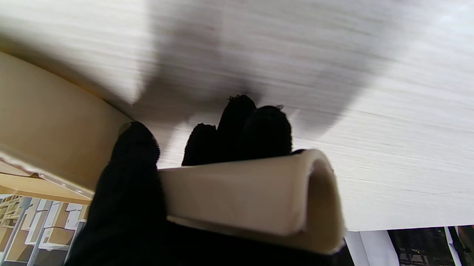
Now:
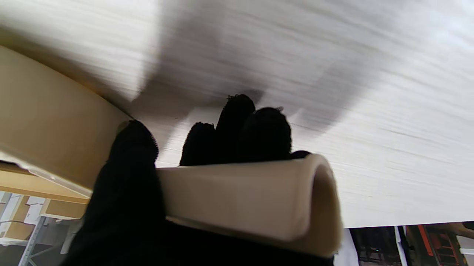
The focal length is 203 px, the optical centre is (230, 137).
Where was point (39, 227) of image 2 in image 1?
[78, 232]
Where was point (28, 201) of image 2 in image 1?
[67, 208]
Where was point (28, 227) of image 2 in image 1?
[69, 233]
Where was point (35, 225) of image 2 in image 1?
[75, 230]
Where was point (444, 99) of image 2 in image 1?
out of view
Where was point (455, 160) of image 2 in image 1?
out of view
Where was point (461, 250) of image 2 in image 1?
out of view
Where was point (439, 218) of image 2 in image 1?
out of view
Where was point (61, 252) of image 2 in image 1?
hidden
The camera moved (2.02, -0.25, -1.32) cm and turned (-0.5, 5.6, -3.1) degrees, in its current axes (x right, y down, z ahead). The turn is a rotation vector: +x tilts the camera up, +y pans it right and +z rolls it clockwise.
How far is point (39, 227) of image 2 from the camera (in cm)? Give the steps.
Same point in image 1: (78, 232)
Lens distortion: small
With the camera's turn undone = (78, 232) rotated by (0.5, -5.6, 3.1) degrees = (40, 228)
Parallax in x = 40 − 39 = 1 px, too small to triangulate
Estimated depth ≈ 63.3 cm
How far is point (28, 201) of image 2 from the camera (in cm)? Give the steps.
Same point in image 1: (67, 208)
Lens distortion: small
With the camera's turn undone = (67, 208) rotated by (0.5, -5.6, 3.1) degrees = (28, 202)
Parallax in y = 202 − 201 = 1 px, too small to triangulate
Estimated depth ≈ 64.1 cm
